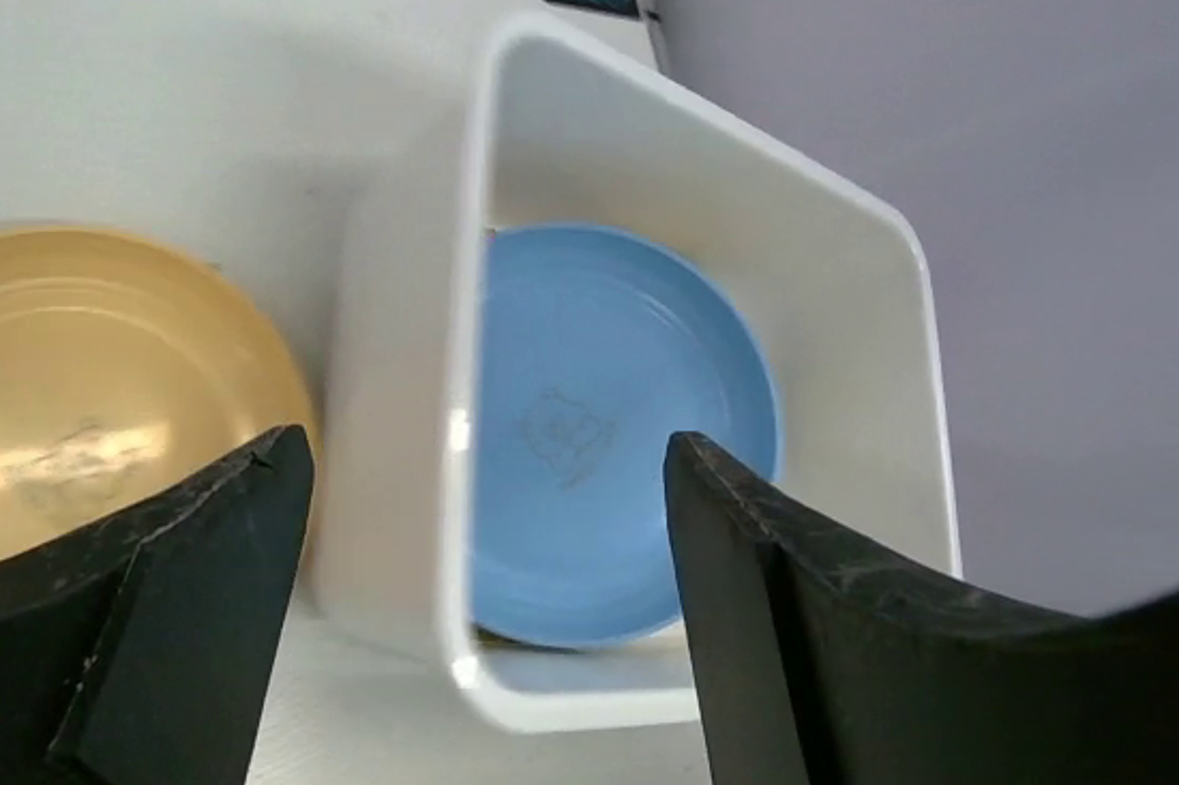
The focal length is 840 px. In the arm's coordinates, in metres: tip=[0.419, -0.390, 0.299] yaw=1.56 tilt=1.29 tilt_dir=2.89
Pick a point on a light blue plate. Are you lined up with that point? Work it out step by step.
Light blue plate: at (618, 350)
Spot straight below the gripper: (93, 547)
Offset right in the image ~ 0.200 m
Offset up in the image ~ 0.100 m
Image right, in the arm's axes = (cos(yaw), sin(yaw)) = (cos(1.56), sin(1.56)) = (0.011, 1.000)
Image up, in the arm's axes = (-sin(yaw), cos(yaw)) = (-1.000, 0.011)
Move = offset right * image right + offset up * image up = 0.200 * (0.011, 1.000) + 0.100 * (-1.000, 0.011) = (-0.098, 0.201) m
Goal = tip + move = (0.419, -0.390) + (-0.098, 0.201) = (0.321, -0.189) m
Distance to move = sqrt((-0.098)**2 + 0.201**2) = 0.224 m
Lined up (within 0.02 m)? 0.224 >= 0.02, so no
